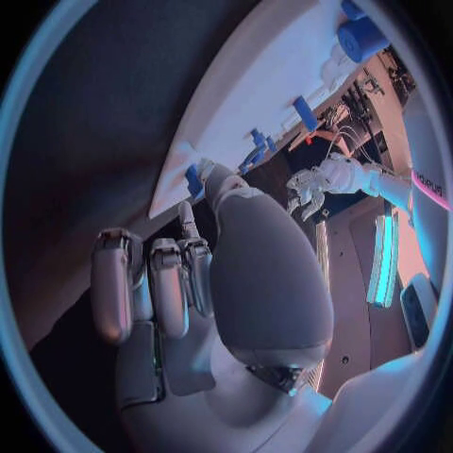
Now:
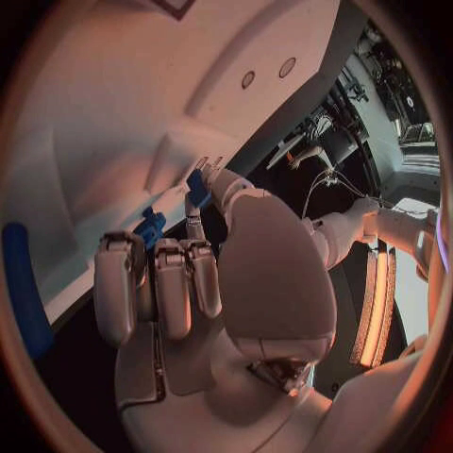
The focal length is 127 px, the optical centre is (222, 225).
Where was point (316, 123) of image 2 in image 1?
[335, 111]
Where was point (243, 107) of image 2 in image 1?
[315, 102]
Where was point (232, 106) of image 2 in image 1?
[314, 102]
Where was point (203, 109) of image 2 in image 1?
[311, 101]
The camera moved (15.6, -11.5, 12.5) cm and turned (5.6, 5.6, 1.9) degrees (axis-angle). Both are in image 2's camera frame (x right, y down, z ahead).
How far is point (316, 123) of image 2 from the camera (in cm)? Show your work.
Same point in image 1: (335, 111)
Lens distortion: too large to triangulate
Depth by eye ≈ 86.5 cm
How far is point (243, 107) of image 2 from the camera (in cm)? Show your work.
Same point in image 1: (315, 102)
Lens distortion: too large to triangulate
Depth by eye ≈ 9.6 cm
